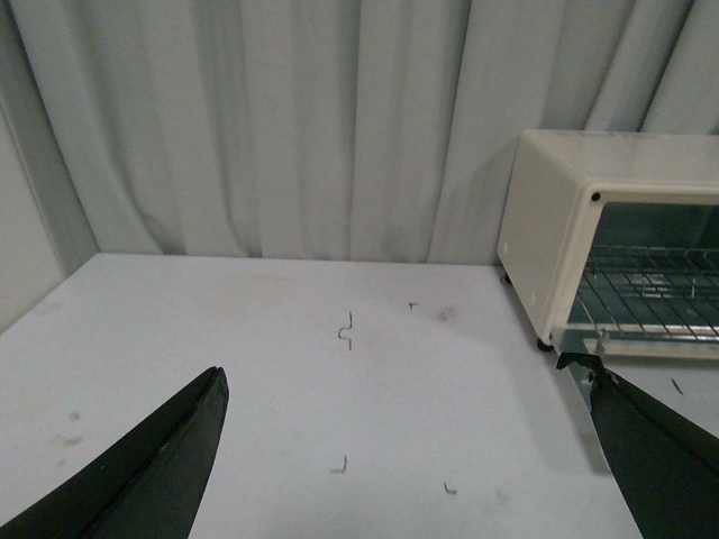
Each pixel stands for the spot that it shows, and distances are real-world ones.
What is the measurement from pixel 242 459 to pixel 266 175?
35.0 centimetres

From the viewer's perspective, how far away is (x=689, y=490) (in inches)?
2.91

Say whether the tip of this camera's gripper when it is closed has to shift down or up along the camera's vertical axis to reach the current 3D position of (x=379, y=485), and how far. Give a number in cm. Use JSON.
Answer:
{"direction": "down", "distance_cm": 14.8}

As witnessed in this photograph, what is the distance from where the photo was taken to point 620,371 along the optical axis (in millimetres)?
445

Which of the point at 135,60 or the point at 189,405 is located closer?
the point at 189,405

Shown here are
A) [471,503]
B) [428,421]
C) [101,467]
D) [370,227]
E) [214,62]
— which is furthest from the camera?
[370,227]

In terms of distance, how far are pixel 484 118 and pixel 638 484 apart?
0.509 meters

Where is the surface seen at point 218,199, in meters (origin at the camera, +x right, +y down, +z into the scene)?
(-0.187, -0.102, 0.596)

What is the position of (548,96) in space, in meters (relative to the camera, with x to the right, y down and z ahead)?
(0.226, -0.215, 0.532)

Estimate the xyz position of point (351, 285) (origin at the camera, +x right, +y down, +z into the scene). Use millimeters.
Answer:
(-11, 13, 615)

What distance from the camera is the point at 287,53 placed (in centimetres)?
50.0

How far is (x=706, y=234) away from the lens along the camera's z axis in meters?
0.562

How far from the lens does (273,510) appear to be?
0.341 metres

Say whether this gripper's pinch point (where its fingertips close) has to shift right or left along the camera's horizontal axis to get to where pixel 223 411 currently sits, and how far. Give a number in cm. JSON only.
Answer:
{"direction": "left", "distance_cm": 3.9}

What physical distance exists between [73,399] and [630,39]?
0.685 metres

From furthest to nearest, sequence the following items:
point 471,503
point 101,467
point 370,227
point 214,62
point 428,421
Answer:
point 370,227 > point 214,62 > point 428,421 > point 471,503 > point 101,467

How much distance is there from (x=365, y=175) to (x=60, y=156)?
0.397 metres

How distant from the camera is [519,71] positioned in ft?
1.647

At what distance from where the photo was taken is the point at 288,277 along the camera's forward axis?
628 mm

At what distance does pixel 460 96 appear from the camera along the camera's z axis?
20.38 inches

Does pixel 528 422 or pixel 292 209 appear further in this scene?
pixel 292 209

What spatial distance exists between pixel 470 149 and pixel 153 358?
1.449 feet

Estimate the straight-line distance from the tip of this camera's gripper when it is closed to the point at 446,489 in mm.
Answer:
304

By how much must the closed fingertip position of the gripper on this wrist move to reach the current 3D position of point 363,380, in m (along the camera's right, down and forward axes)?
(-0.004, 0.086, 0.362)

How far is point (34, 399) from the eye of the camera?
43.1cm

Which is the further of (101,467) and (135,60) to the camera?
(135,60)

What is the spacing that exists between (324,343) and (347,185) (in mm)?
211
